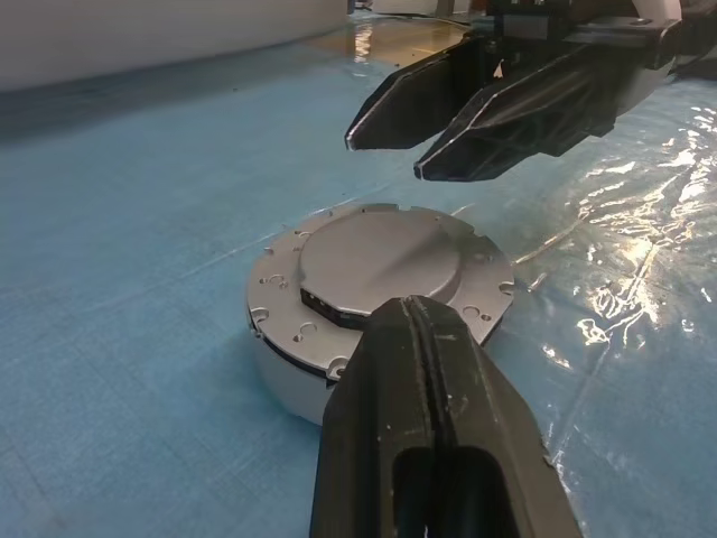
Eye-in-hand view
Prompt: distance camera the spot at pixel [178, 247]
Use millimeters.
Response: The camera sees the spot at pixel [178, 247] at a depth of 242 millimeters.

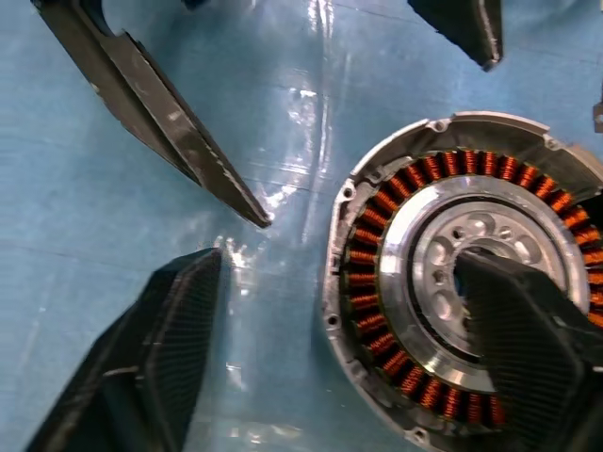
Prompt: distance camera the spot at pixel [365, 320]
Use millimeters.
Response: The camera sees the spot at pixel [365, 320] at a depth of 101 millimeters.

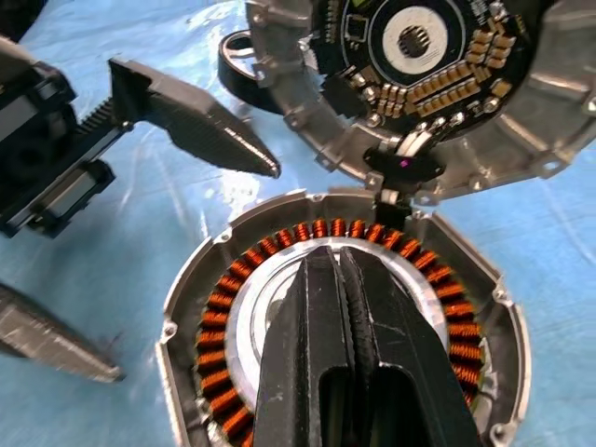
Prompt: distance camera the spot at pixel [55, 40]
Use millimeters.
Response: The camera sees the spot at pixel [55, 40] at a depth of 357 millimeters.

